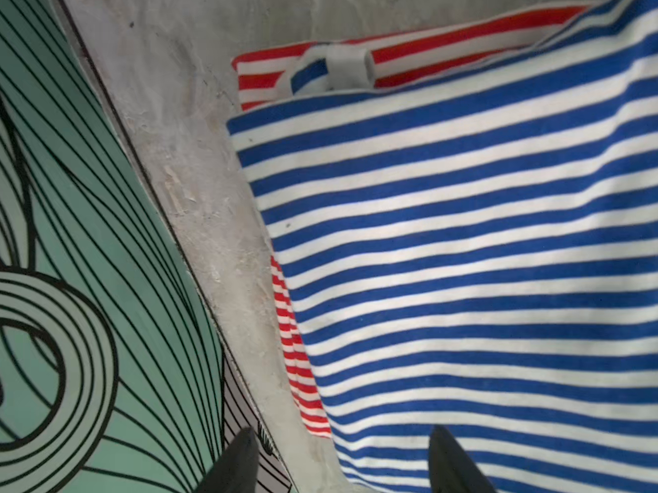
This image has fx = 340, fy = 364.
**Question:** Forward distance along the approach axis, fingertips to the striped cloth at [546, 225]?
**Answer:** 4.9 centimeters

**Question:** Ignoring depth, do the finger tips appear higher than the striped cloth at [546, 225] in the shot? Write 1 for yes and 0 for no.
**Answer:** 0

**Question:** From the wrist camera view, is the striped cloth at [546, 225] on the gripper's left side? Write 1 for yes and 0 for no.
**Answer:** 0

